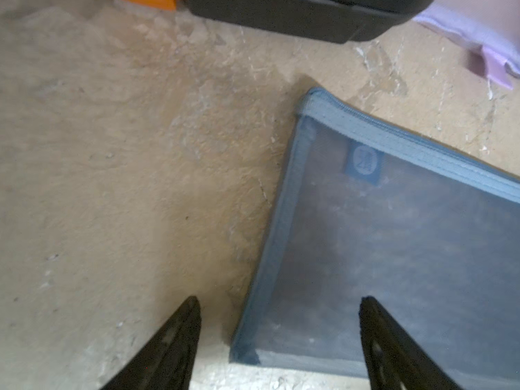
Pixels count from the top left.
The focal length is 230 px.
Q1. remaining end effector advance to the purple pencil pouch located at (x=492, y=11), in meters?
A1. 0.118

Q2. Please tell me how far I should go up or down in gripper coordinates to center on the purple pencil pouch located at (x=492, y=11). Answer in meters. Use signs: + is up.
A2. 0.111

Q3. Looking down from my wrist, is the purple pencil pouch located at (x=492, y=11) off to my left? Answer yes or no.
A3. no

